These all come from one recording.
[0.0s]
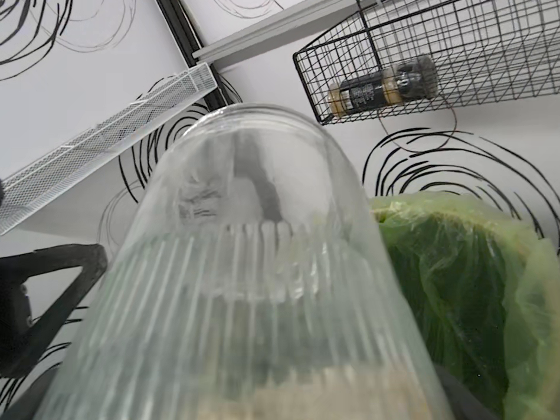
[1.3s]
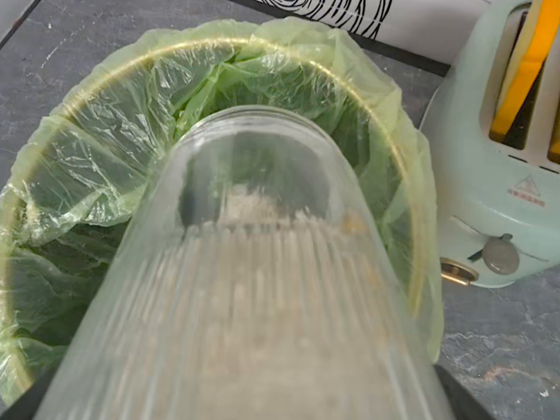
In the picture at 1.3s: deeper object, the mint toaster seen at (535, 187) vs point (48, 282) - the mint toaster seen at (535, 187)
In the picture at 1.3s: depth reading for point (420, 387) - 72 millimeters
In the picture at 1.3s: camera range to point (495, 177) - 311 millimeters
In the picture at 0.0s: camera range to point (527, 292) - 232 millimeters
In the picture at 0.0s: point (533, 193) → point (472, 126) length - 114 millimeters
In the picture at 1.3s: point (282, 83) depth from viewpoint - 241 millimeters
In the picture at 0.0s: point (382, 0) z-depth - 488 millimeters
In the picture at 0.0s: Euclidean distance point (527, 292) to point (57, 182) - 633 millimeters
